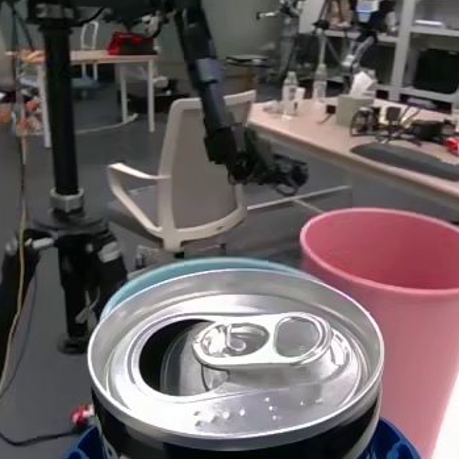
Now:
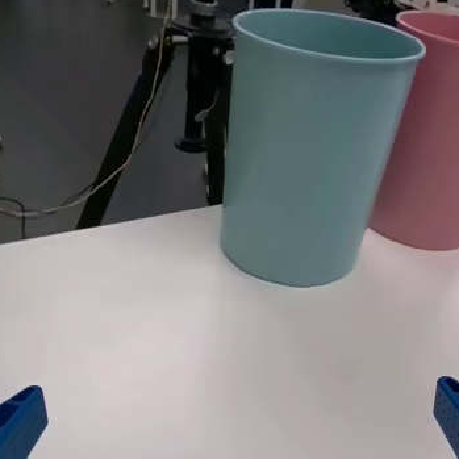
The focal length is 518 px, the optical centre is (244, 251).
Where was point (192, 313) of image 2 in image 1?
out of view
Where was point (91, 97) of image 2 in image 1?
out of view
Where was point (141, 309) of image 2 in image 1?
out of view
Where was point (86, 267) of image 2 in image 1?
out of view
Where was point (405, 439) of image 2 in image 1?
out of view
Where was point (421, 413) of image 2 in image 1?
out of view
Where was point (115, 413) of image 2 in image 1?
out of view
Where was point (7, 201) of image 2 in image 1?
out of view
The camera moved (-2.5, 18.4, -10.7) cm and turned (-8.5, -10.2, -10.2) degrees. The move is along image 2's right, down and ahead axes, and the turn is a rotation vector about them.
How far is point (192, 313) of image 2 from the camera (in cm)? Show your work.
In image 1: out of view, so can't triangulate
Depth by eye ≈ 46.1 cm
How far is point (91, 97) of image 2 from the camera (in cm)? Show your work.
In image 1: out of view, so can't triangulate
Depth by eye ≈ 310.9 cm
